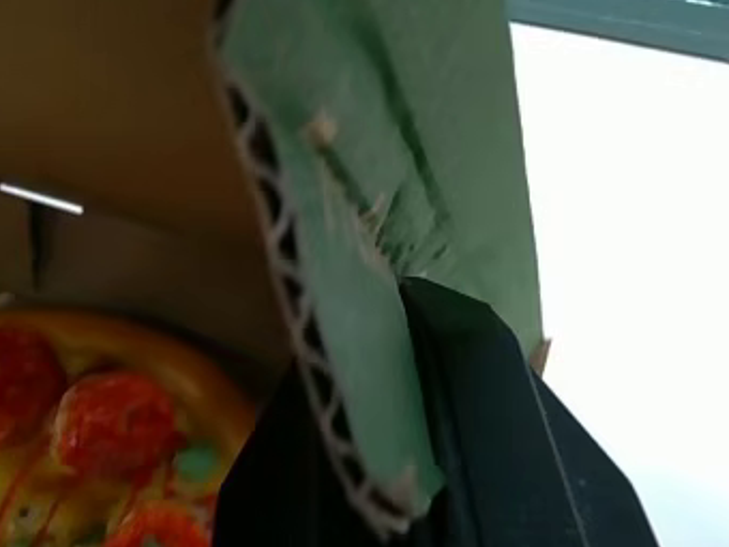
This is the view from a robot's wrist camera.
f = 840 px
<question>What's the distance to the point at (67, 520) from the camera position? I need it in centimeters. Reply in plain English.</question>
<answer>The camera sees the point at (67, 520) at a depth of 20.0 cm.</answer>
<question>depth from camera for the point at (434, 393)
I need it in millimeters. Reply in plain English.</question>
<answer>Looking through the camera, the point at (434, 393) is about 72 mm away.</answer>
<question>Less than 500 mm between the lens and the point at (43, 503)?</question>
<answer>Yes</answer>
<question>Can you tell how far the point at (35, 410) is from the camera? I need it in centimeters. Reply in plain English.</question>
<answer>The estimated depth of the point at (35, 410) from the camera is 22.0 cm.</answer>
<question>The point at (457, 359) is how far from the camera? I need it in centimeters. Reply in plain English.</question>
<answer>Relative to the camera, the point at (457, 359) sits at a depth of 7.4 cm.</answer>
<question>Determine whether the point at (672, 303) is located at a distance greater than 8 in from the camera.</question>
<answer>Yes</answer>
